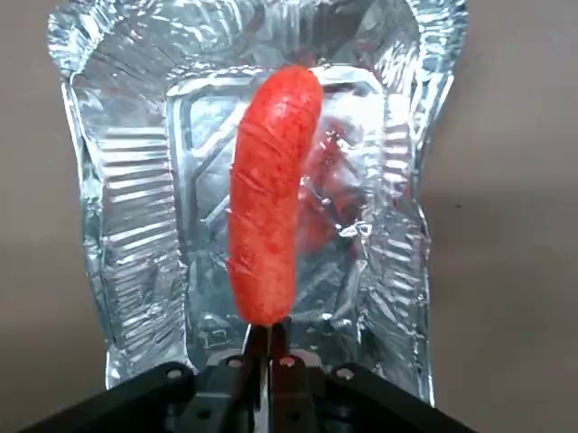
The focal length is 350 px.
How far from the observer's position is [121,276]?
163 mm

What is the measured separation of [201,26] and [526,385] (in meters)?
0.243

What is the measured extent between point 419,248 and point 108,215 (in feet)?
0.438

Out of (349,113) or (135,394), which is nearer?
(135,394)

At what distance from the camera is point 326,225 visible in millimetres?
173

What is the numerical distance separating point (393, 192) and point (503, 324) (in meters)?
0.106

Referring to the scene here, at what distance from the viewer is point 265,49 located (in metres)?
0.151

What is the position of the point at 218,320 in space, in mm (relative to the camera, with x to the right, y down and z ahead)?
(-41, 56, 197)

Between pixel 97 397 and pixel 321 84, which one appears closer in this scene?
pixel 97 397

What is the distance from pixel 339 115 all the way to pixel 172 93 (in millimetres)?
84

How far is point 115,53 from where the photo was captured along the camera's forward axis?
13.9 centimetres

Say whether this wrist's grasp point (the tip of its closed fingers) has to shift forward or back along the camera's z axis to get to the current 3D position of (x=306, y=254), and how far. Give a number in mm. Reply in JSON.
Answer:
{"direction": "forward", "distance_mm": 22}

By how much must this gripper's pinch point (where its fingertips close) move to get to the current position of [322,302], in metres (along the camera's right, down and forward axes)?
(0.025, -0.008, 0.026)

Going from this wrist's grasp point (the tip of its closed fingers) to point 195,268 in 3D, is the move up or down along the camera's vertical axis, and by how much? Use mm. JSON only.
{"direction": "up", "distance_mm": 25}

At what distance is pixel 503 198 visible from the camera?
0.176 metres

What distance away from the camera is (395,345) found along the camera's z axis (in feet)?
0.509

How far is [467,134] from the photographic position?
172mm

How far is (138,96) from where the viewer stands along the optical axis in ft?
0.528

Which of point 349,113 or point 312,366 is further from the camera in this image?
point 349,113

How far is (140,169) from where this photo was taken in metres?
0.168

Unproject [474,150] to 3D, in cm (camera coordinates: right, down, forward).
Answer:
(9.1, -3.5, 17.3)

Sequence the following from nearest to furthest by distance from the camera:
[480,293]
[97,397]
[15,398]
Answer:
1. [97,397]
2. [480,293]
3. [15,398]

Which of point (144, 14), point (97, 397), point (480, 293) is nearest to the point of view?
point (97, 397)

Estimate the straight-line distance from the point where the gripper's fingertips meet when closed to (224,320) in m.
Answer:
0.050

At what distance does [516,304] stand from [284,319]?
0.425ft

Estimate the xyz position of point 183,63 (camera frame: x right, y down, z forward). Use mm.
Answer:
(-49, -72, 159)
